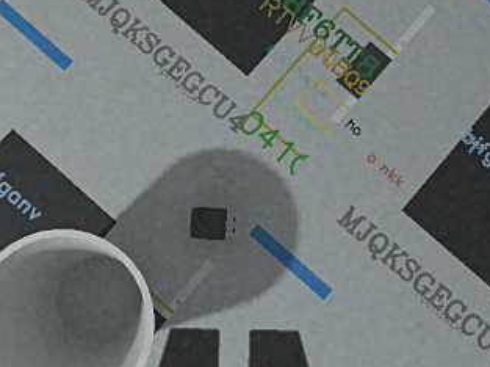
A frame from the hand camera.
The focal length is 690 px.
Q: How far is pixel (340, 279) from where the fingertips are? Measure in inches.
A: Approximately 11.8 in
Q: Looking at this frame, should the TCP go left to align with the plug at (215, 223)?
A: Yep
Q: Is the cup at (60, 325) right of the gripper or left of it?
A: Left
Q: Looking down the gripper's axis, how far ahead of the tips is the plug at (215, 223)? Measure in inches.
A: Approximately 10.0 in
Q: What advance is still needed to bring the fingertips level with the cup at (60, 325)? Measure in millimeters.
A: Approximately 219 mm
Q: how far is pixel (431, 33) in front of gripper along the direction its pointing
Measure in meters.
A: Approximately 0.325 m
